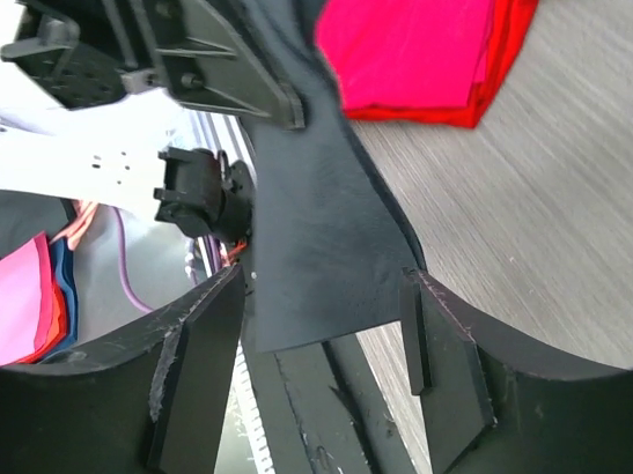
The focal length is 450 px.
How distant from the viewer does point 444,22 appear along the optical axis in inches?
19.82

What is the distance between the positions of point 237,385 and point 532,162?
1.336ft

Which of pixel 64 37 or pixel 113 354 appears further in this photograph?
pixel 64 37

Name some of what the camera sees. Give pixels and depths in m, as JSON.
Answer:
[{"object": "paper napkin", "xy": [317, 237], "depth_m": 0.170}]

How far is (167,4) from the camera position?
18.5cm

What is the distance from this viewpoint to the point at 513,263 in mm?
412

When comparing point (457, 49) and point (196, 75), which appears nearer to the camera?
point (196, 75)

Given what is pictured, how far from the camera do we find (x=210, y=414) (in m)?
0.112

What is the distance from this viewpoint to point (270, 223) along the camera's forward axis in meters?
0.182

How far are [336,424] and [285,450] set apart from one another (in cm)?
6.6

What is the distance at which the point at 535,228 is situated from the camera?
410mm

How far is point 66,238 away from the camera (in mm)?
827

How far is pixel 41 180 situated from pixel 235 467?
1.202 ft

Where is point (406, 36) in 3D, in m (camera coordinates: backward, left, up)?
(-0.530, -0.108, 0.240)

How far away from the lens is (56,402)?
5.2cm

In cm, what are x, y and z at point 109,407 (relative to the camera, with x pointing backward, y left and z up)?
(-6.3, 2.8, -2.3)

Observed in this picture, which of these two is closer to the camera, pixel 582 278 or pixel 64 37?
pixel 64 37

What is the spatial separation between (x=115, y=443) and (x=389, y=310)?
119 mm
